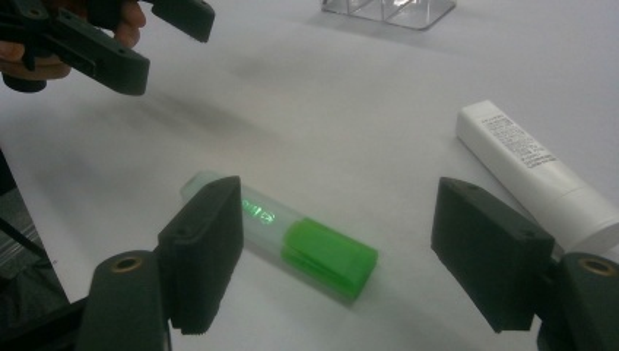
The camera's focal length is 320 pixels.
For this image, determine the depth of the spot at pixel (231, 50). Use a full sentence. The scene depth at the spot at pixel (231, 50) is 32.4 cm.
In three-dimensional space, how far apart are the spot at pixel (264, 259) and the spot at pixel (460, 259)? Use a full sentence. In the real scene, the spot at pixel (264, 259) and the spot at pixel (460, 259) are separated by 10.4 cm, point to point.
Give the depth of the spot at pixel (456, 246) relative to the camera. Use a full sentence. The spot at pixel (456, 246) is at a depth of 8.6 cm.
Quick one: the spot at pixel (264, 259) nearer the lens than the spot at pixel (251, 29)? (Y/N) Y
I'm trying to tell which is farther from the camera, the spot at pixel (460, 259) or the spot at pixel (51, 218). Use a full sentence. For the spot at pixel (460, 259) versus the spot at pixel (51, 218), the deeper object is the spot at pixel (51, 218).
